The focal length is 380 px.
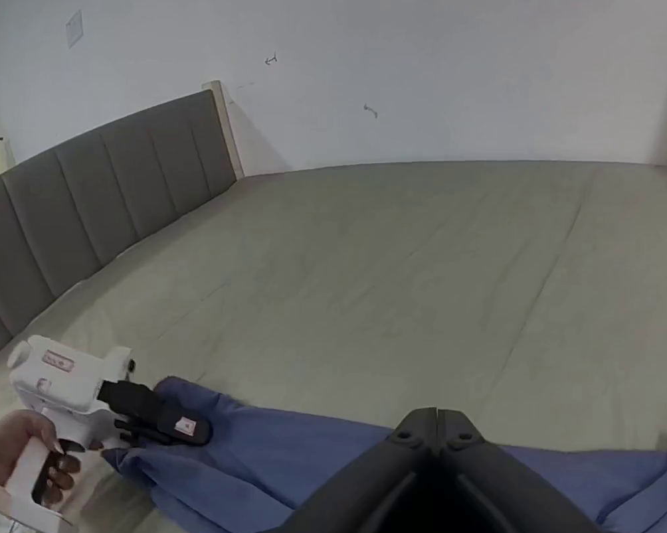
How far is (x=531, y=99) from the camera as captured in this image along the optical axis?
83.3 centimetres

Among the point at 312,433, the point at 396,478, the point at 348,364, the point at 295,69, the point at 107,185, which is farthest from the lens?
the point at 295,69

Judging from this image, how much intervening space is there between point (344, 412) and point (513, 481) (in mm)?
319

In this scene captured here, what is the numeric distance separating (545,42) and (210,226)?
99.8 centimetres

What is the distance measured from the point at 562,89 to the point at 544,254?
587mm

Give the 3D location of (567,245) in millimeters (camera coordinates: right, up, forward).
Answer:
(361, 33, 507)

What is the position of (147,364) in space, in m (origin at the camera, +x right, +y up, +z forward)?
(-0.285, -0.142, 0.523)

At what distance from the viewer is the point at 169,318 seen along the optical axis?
2.041ft

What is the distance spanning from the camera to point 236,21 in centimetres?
113.9

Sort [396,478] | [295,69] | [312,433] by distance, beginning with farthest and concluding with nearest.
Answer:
1. [295,69]
2. [312,433]
3. [396,478]

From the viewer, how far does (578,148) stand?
828mm

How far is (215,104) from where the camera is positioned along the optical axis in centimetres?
130.2

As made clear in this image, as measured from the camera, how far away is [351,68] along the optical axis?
1043 mm

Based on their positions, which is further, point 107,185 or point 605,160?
point 107,185

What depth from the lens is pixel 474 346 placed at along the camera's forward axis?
392mm

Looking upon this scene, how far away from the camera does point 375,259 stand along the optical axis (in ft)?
2.019

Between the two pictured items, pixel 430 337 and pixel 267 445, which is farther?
pixel 430 337

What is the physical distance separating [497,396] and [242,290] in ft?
1.469

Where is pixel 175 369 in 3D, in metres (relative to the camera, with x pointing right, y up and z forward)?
(-0.224, -0.139, 0.495)

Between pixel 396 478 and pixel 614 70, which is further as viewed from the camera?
pixel 614 70

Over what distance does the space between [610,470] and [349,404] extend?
0.828 ft

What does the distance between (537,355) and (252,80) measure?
1268mm

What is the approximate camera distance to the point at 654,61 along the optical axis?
60.4 centimetres
